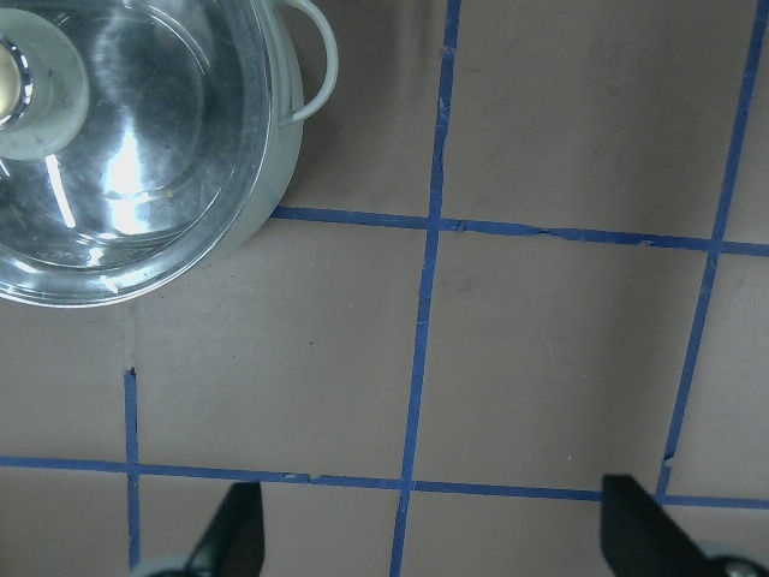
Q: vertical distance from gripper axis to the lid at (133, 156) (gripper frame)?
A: 123 millimeters up
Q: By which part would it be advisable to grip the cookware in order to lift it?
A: By its side handles.
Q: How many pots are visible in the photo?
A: There is one pot visible.
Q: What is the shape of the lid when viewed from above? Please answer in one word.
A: Round
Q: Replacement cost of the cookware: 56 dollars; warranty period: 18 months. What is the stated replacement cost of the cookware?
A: The stated replacement cost of the cookware is 56 dollars.
